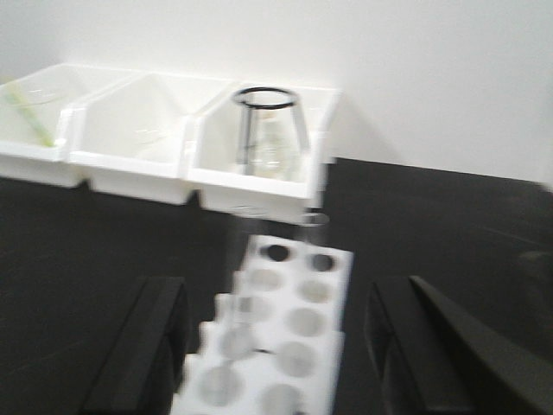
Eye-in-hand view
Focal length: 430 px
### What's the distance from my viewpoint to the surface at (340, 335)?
approx. 0.380 m

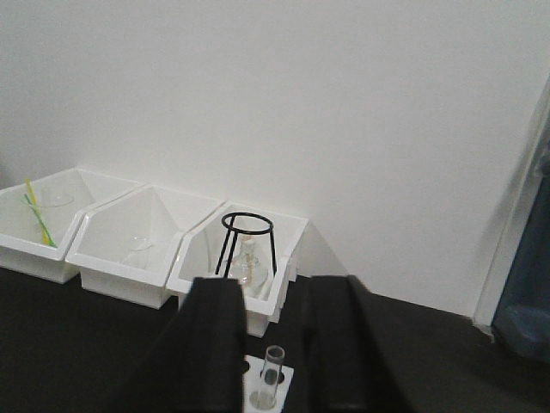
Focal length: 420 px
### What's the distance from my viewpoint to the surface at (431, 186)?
approx. 0.702 m

